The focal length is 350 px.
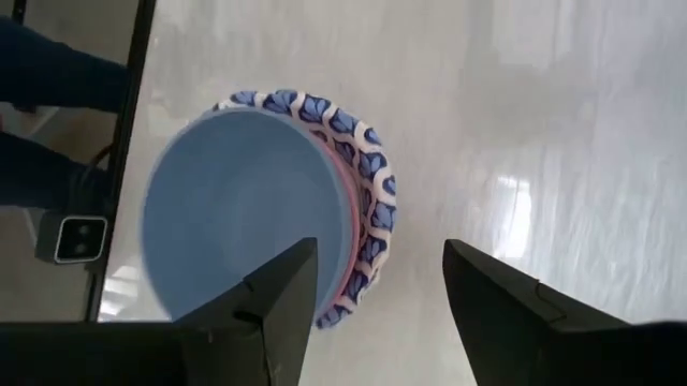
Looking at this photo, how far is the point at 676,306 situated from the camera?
25.5 centimetres

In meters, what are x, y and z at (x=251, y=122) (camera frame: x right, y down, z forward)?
(-0.059, -0.047, 0.224)

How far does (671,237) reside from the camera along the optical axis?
10.22 inches

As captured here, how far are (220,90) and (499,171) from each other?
0.28 metres

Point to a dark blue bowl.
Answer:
[246,219]

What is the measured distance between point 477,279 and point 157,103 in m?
0.39

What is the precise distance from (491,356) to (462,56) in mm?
289

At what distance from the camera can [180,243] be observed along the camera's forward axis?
25.0 cm

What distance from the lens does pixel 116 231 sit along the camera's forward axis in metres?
0.36

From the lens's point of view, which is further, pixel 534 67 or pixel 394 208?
pixel 534 67

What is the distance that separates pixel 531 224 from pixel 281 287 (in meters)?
0.27

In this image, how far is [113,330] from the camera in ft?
0.11

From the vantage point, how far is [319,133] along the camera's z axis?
25.6 cm

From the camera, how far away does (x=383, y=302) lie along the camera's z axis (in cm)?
30.0

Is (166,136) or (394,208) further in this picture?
(166,136)

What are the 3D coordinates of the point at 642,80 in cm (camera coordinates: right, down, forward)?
(23.9, -9.1, 27.4)

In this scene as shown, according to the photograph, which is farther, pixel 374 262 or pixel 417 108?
pixel 417 108

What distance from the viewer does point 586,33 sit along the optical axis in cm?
28.7
